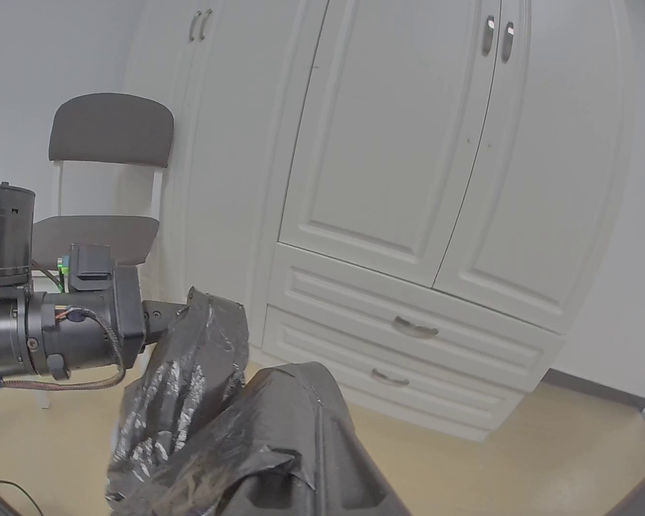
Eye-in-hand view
1. How far does the spot at pixel (287,229) lie from the point of view of this shot, in centimeters? No need to be exact. Format: JSON
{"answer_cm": 63}
2. From where the camera stands, is the spot at pixel (241,258) or the spot at pixel (333,113) closer? Format: JSON
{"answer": "spot at pixel (333,113)"}
3. Where along the depth axis is the spot at pixel (458,253), counting from the camera, in centimeters? No need to be exact. Format: JSON
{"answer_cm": 52}
4. Range to the spot at pixel (263,347), in centimeters? No need to be exact. Format: JSON
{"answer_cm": 75}
5. Does the gap between the lens and the spot at pixel (169,136) exceed 40cm? Format: JSON
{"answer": true}
6. How far is the spot at pixel (339,303) from where the picture was taken, in centimeters? No need to be exact. Format: JSON
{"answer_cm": 62}
